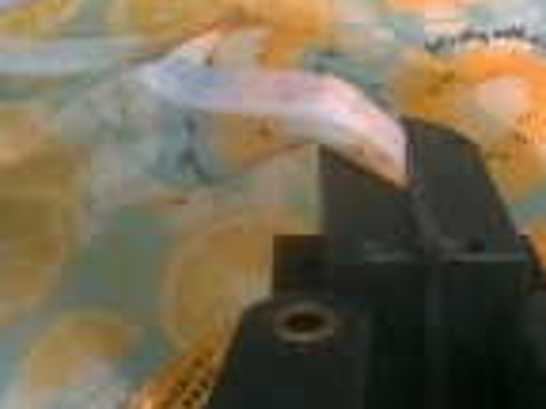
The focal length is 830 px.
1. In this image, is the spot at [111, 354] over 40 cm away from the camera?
No
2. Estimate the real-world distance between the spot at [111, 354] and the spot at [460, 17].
15.6 cm
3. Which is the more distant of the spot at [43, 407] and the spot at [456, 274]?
The spot at [43, 407]
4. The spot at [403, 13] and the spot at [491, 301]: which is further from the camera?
The spot at [403, 13]
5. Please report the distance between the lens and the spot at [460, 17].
27.4 cm
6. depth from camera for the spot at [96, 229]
24.1 cm
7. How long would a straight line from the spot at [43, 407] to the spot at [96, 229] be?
5.0 cm
